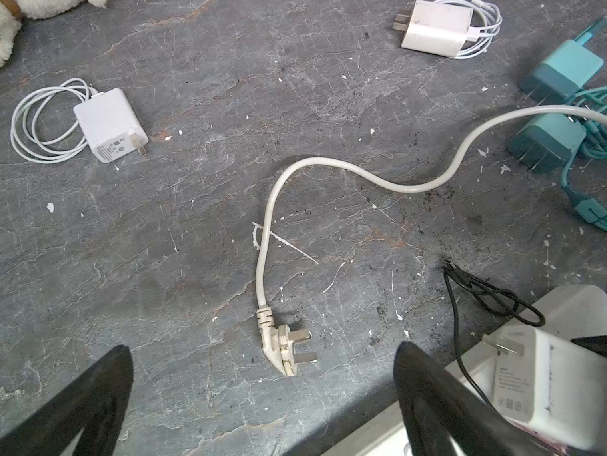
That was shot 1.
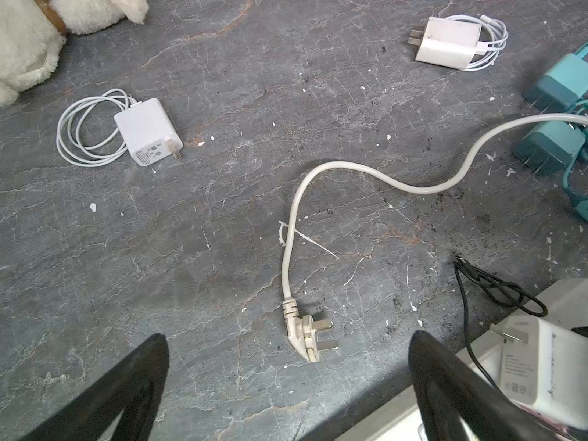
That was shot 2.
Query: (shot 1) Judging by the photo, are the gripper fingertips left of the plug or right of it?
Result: left
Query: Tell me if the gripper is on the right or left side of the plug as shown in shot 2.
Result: left
